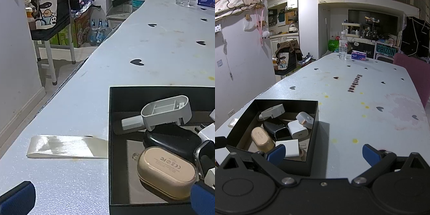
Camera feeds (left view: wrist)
What would a ruler say the strip seen at (67, 146) is, lengthwise? A rough figure will do.
Answer:
112 mm.
I need to know which is nearer the camera, the watch seen at (208, 155) or the strip seen at (67, 146).
Answer:
The watch.
